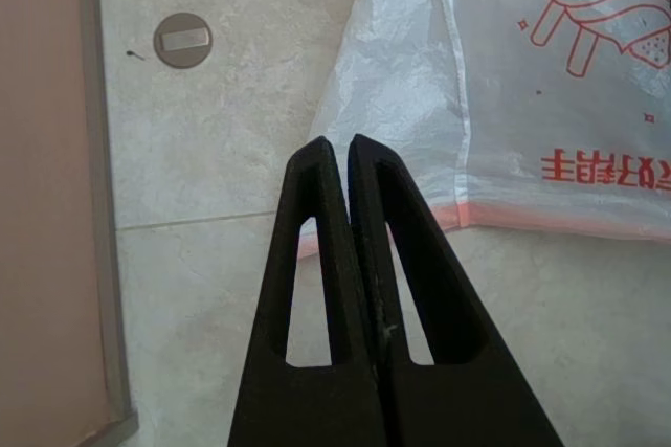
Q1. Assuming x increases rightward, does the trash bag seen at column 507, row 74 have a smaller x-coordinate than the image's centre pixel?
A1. no

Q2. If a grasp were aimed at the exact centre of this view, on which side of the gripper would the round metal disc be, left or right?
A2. left

